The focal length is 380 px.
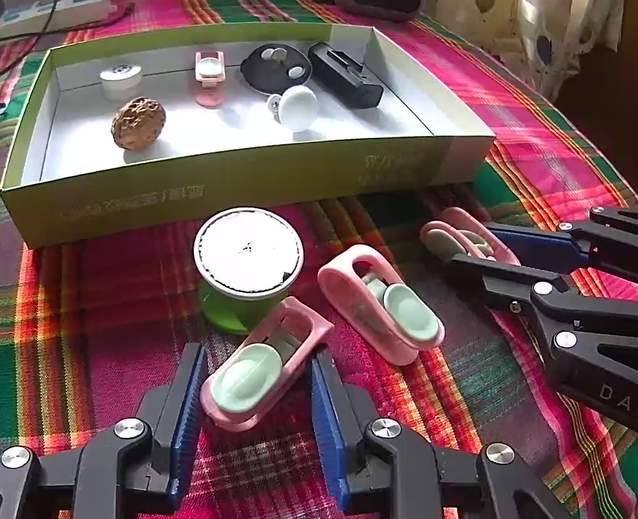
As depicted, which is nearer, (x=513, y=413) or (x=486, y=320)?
(x=513, y=413)

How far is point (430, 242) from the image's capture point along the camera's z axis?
17.1cm

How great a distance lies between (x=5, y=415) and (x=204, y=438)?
7.3 centimetres

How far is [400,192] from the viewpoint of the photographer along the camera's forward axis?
196 mm

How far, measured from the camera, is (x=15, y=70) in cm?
21.9

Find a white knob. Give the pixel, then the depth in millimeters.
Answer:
(298, 106), 195 millimeters

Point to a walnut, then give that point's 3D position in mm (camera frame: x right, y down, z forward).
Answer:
(139, 124), at (-84, -65, 161)

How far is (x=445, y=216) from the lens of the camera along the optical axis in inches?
6.96

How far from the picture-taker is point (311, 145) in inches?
5.87

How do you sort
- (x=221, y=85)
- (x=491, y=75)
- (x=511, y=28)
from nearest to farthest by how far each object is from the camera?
(x=221, y=85) → (x=491, y=75) → (x=511, y=28)

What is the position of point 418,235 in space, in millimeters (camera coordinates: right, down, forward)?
(48, -11, 180)

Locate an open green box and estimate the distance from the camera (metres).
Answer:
(231, 196), 0.155 metres

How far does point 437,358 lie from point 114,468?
0.12 metres

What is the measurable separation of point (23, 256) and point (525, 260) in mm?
226

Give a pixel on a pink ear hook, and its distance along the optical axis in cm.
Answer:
(458, 233), 16.3 cm

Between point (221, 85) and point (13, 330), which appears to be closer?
point (13, 330)

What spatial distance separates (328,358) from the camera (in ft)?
0.36

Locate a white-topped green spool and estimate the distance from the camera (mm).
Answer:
(250, 264), 113 mm

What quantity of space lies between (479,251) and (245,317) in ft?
0.34

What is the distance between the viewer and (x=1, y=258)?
125mm

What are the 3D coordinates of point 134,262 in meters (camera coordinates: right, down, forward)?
(-0.073, 0.001, 0.140)

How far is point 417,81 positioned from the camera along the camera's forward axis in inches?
9.42
